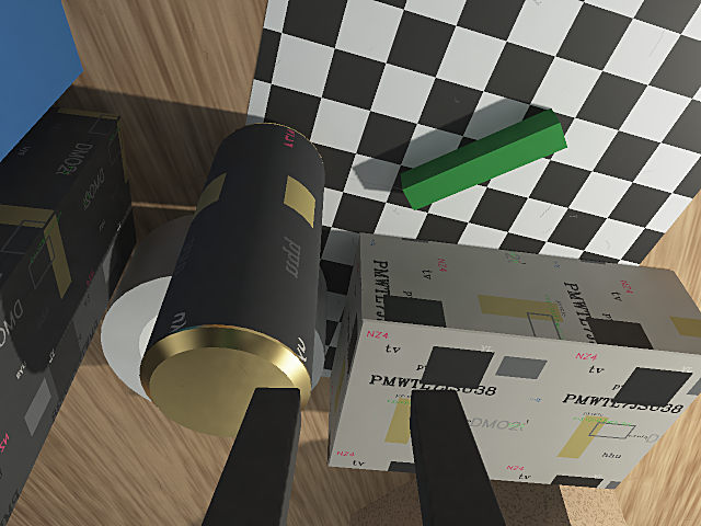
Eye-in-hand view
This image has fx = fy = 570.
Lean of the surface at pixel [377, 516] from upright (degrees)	0°
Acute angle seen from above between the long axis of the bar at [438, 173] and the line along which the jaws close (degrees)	27°
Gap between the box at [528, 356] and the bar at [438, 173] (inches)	1 inch
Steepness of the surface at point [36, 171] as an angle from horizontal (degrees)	90°
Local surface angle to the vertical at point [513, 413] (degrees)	90°
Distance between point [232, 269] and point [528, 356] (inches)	6 inches
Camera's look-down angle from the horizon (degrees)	50°
